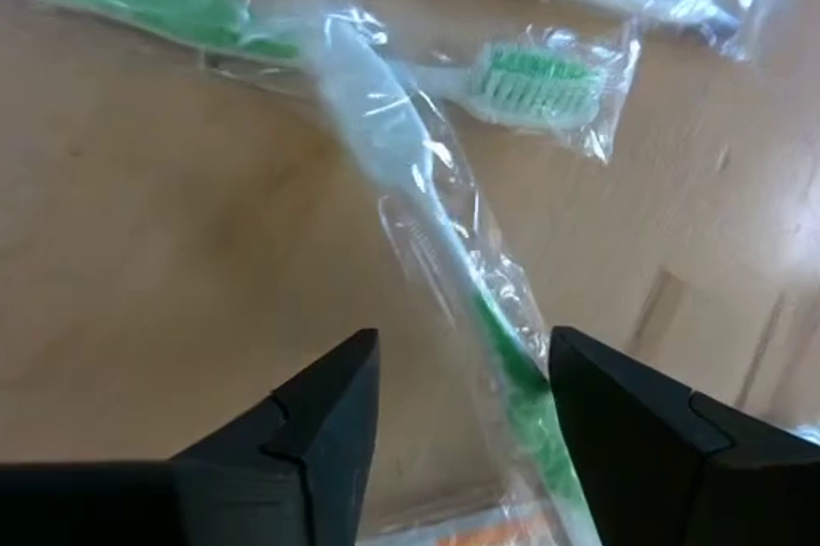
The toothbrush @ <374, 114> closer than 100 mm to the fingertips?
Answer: yes
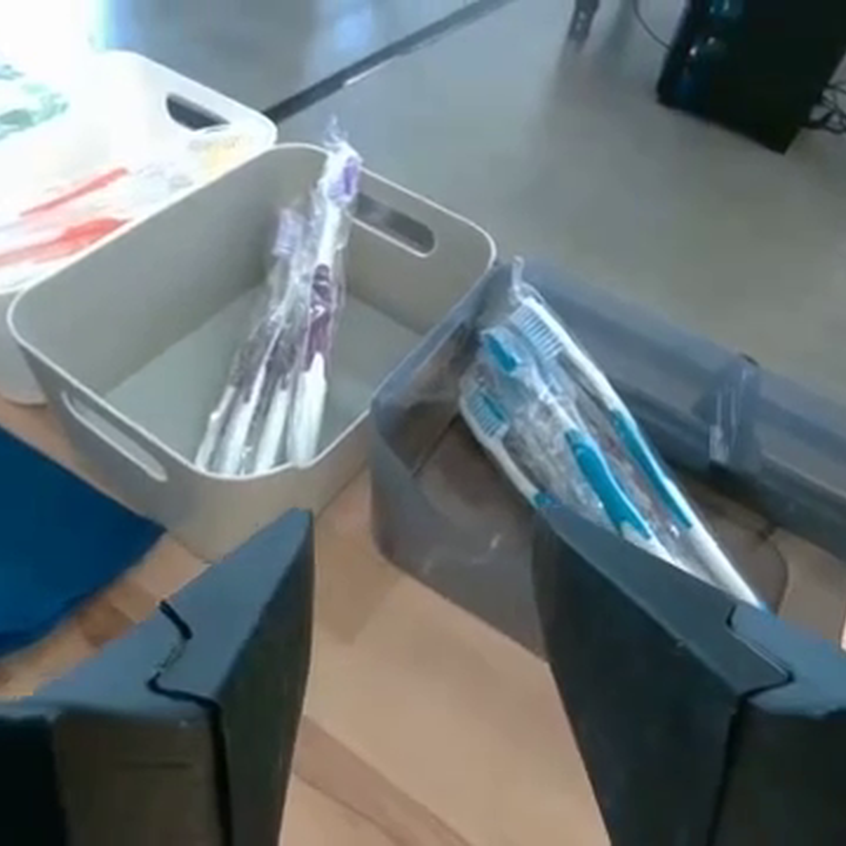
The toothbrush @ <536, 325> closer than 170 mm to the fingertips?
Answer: no
